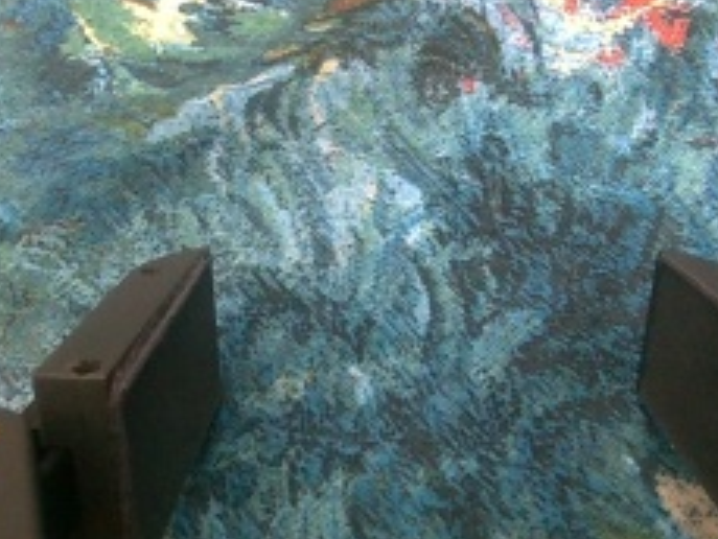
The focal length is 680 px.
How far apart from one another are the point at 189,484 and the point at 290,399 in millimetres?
19

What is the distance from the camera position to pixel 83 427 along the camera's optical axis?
0.215 ft

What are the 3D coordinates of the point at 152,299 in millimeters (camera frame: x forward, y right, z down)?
(79, -24, 3)

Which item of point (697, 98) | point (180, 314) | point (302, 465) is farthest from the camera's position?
point (697, 98)

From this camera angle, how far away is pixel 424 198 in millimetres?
119

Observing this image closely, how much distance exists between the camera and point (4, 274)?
0.12 m

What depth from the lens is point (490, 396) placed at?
10.6 centimetres

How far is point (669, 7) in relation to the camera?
135mm

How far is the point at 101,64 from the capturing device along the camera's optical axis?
0.14m

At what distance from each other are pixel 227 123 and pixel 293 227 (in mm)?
26

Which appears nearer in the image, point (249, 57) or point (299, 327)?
point (299, 327)

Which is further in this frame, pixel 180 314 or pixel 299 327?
pixel 299 327

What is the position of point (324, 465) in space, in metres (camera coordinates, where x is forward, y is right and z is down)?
(0.102, -0.005, 0.029)

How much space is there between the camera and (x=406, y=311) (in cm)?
11.1

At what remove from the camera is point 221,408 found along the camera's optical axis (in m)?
0.09

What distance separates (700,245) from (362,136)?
0.06 metres

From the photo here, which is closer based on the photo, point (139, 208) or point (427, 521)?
point (427, 521)

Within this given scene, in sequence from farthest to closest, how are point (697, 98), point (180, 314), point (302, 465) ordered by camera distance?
point (697, 98) > point (302, 465) > point (180, 314)

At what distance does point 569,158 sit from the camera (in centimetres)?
12.2

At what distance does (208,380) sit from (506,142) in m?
0.07

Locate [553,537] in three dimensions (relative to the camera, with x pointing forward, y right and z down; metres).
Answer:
(0.097, 0.028, 0.038)

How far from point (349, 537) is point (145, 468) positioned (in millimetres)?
39
